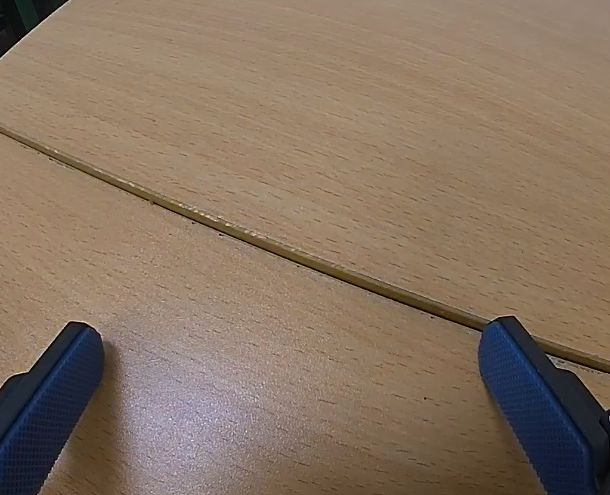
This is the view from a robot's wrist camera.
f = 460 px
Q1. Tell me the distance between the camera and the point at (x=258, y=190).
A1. 14.0 centimeters

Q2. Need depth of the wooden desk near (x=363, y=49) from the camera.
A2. 17.3 centimeters

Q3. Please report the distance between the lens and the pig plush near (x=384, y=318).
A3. Not found

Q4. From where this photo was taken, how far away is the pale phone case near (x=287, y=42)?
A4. Not visible

